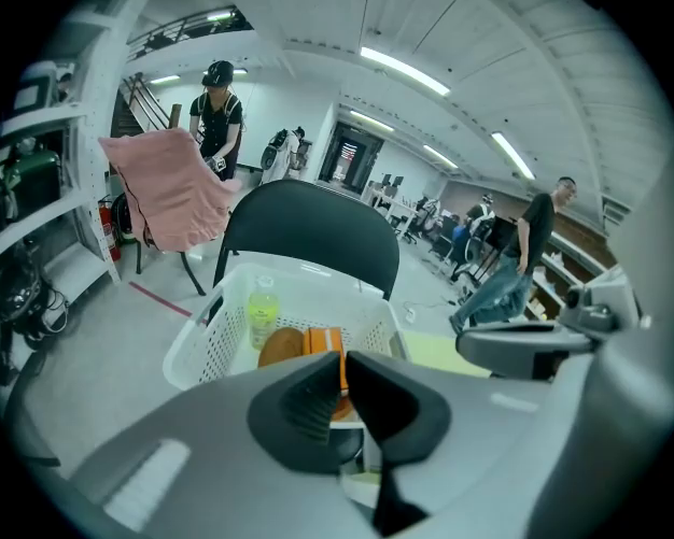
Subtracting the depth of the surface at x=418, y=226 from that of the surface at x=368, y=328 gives -121.9 in.
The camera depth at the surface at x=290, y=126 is 111.2 in.
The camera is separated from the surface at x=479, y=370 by 19.7 in.
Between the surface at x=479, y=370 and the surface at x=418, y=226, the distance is 140.4 in.
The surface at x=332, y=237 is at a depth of 15.0 in.
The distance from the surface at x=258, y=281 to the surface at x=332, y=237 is 7.6 in.
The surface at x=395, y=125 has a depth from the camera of 130.9 in.
